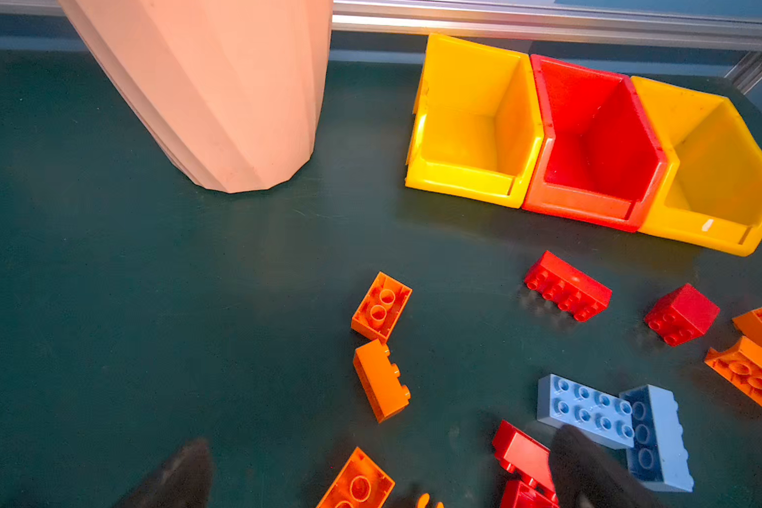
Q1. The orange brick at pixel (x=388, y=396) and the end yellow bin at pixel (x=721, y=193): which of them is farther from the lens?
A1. The end yellow bin.

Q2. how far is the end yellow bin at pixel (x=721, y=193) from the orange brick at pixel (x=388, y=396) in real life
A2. 42.3 centimetres.

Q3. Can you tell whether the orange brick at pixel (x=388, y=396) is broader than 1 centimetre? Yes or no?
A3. Yes.

